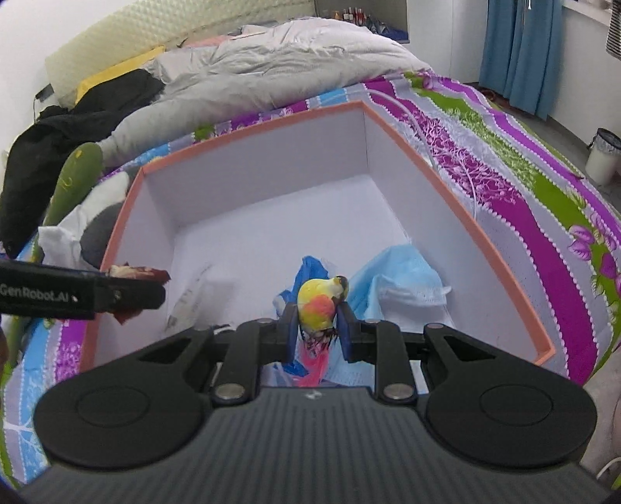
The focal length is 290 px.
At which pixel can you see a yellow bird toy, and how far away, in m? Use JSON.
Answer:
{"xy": [318, 304], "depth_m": 0.137}

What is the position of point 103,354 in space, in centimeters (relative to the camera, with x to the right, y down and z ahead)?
(-17.3, 9.5, 17.4)

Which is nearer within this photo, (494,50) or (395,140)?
(395,140)

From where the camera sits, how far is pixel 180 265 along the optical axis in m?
0.356

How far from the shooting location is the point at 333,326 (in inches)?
5.31

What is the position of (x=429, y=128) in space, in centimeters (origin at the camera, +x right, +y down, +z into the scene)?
(20.8, -20.3, 47.1)

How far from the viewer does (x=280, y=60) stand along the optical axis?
0.686 meters

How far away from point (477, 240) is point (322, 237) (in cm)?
20.1

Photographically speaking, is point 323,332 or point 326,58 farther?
point 326,58

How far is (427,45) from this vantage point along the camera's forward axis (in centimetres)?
142.1

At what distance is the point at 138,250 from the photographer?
0.280m

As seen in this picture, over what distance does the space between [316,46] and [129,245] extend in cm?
83.2

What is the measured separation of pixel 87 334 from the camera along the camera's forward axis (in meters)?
0.165

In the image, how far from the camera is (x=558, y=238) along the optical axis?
0.916ft

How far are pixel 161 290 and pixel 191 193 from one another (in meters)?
0.240

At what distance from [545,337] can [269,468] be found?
0.158 metres

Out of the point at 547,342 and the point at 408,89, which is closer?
the point at 547,342

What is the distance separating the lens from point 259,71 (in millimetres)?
667

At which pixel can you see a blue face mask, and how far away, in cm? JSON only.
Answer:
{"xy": [399, 279], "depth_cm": 23.8}
